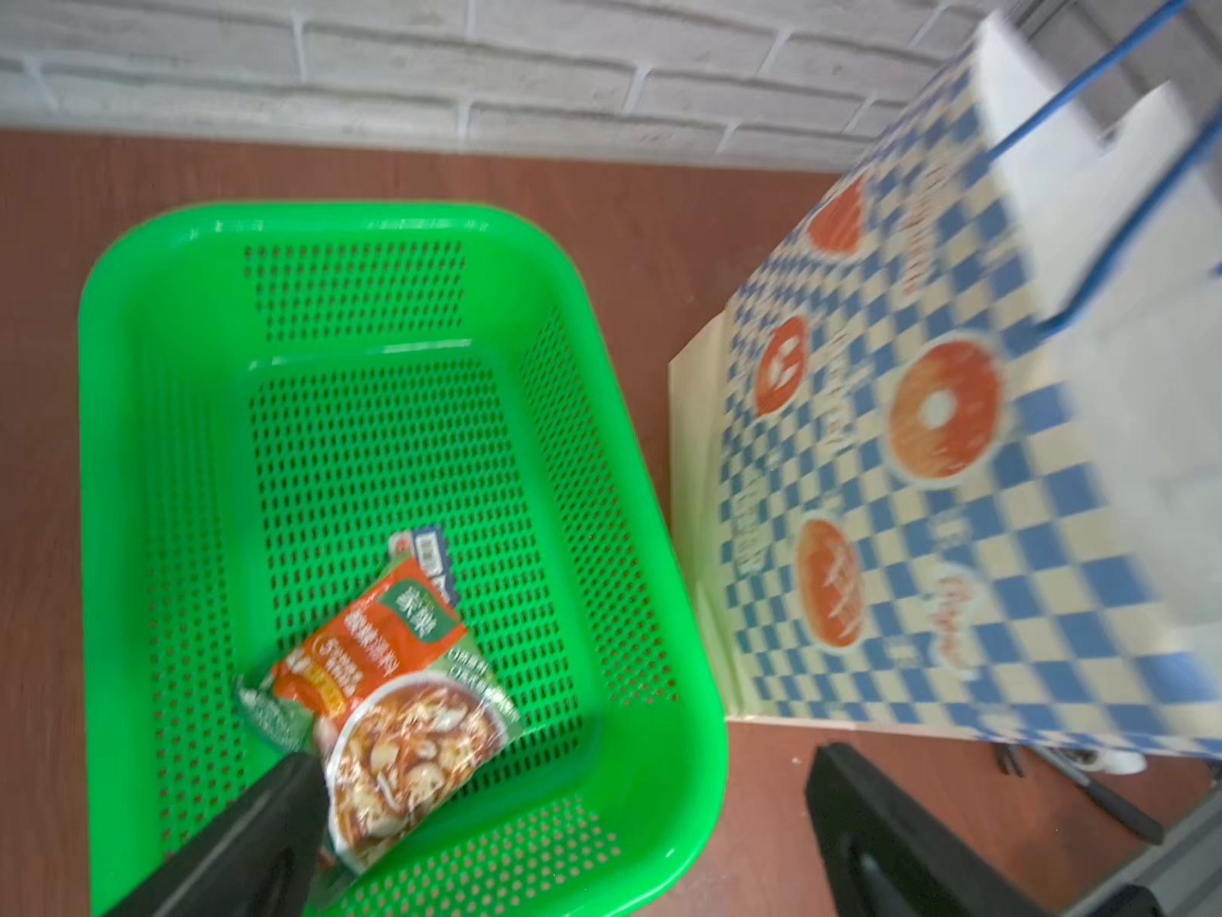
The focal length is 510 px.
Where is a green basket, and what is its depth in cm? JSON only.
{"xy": [347, 374], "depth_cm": 36.4}
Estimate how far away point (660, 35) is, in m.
0.473
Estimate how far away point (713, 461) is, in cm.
34.2
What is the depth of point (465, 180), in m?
0.469
